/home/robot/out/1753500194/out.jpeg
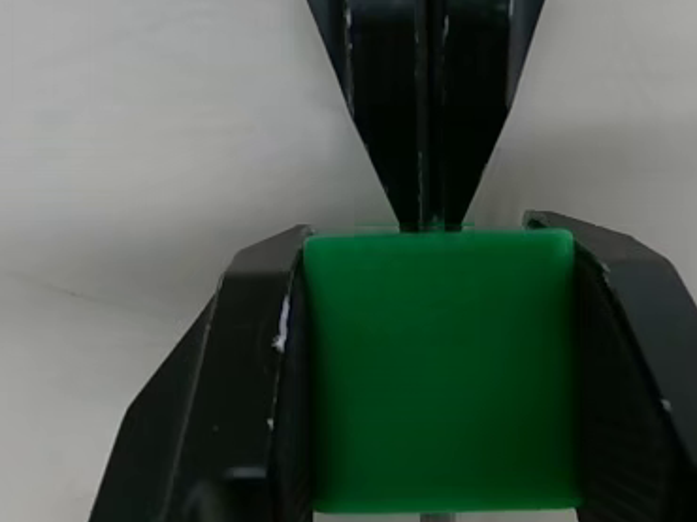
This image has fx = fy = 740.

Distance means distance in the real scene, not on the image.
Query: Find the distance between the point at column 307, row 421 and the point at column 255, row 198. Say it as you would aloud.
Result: Four centimetres
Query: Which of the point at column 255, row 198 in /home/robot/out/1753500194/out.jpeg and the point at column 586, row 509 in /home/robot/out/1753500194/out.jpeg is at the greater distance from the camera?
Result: The point at column 255, row 198 in /home/robot/out/1753500194/out.jpeg
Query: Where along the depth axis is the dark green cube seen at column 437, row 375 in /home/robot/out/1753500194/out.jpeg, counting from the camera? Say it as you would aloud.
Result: Eight centimetres
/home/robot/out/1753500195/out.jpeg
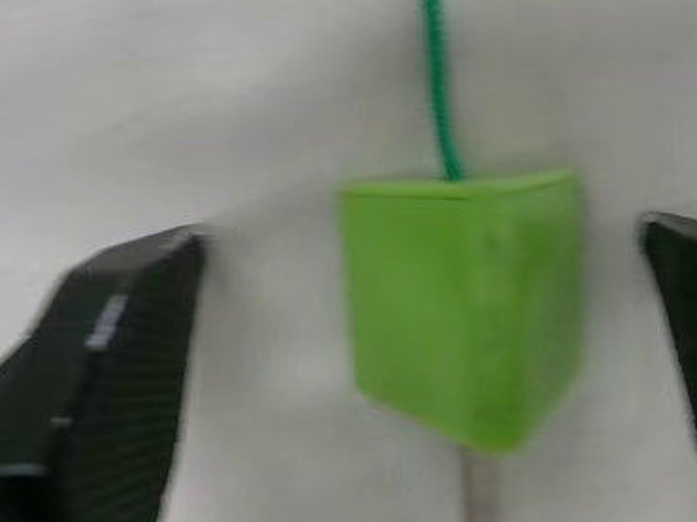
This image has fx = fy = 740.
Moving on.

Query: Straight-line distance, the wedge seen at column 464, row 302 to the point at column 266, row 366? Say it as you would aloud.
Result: Three centimetres
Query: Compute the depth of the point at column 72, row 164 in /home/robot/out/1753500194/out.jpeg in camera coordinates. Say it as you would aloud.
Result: Ten centimetres
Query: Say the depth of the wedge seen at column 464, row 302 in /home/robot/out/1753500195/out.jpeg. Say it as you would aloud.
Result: Nine centimetres
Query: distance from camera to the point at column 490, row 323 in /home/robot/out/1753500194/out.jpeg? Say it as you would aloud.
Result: Eight centimetres
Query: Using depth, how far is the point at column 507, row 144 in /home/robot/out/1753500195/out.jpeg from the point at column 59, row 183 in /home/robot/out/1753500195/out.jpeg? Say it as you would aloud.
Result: Six centimetres
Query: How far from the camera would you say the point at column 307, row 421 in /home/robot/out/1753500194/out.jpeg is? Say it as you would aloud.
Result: Eight centimetres
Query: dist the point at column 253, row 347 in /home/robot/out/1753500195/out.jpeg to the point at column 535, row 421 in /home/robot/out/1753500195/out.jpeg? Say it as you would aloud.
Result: Four centimetres
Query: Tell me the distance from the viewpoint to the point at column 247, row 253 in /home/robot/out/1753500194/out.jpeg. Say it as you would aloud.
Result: Nine centimetres
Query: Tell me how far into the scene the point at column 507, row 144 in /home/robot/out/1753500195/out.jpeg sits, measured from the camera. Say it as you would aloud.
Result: Ten centimetres
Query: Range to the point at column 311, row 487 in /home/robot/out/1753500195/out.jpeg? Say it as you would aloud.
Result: Ten centimetres
